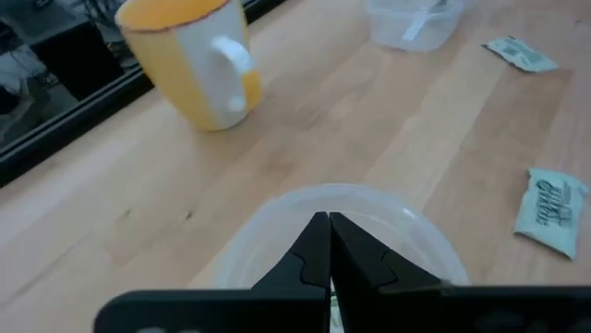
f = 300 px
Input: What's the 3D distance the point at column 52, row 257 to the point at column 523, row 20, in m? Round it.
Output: About 0.49 m.
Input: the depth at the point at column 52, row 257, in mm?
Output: 212 mm from the camera.
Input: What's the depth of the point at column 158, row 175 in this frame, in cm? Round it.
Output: The point at column 158, row 175 sits about 25 cm away.
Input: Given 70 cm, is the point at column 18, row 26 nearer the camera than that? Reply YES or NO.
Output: NO
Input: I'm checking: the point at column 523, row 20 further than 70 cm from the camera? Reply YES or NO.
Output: NO
